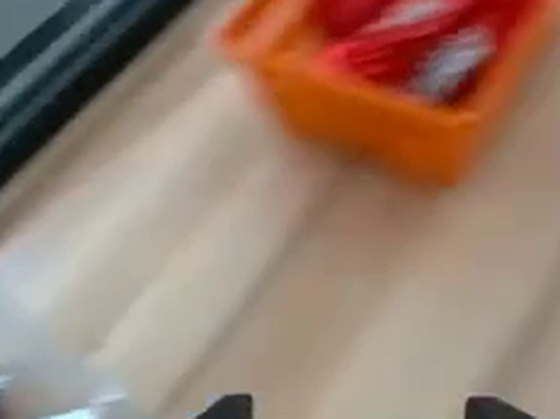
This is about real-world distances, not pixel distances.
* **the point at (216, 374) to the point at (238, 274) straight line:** 2 inches
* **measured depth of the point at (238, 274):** 13 inches
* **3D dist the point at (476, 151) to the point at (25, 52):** 70 inches
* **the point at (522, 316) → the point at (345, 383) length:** 3 inches
